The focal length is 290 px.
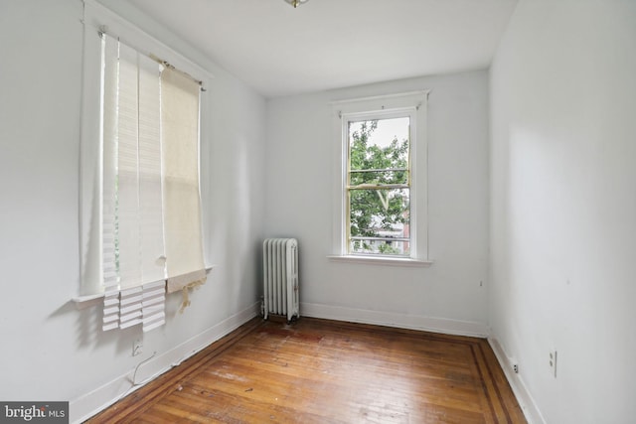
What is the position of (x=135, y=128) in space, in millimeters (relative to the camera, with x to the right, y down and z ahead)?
(-1278, -585, 2051)

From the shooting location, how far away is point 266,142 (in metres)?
3.79

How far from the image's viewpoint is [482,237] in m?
2.97

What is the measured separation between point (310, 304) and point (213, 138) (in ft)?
7.18

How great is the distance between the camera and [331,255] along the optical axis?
11.4ft

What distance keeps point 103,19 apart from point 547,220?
2.91m

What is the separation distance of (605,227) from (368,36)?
211 cm

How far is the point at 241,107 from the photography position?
3297 millimetres

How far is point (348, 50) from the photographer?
8.59 ft

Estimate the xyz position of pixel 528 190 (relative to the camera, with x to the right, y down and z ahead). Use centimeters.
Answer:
(134, -14, 186)

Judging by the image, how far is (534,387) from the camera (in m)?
1.74

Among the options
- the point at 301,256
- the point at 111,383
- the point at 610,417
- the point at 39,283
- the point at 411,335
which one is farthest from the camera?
the point at 301,256

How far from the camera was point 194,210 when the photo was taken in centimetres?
255

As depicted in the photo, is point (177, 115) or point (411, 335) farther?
point (411, 335)

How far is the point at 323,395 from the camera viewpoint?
6.68ft

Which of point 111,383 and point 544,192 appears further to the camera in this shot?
point 111,383

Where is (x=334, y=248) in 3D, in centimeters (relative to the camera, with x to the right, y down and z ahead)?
(19, 44, 347)

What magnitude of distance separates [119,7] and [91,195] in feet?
4.22

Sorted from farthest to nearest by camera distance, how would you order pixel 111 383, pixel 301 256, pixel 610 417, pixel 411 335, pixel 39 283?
pixel 301 256
pixel 411 335
pixel 111 383
pixel 39 283
pixel 610 417

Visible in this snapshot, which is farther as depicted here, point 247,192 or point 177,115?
point 247,192

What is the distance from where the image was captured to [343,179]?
3480 millimetres

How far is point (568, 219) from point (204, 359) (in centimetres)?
271

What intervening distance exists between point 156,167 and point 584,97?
2534mm
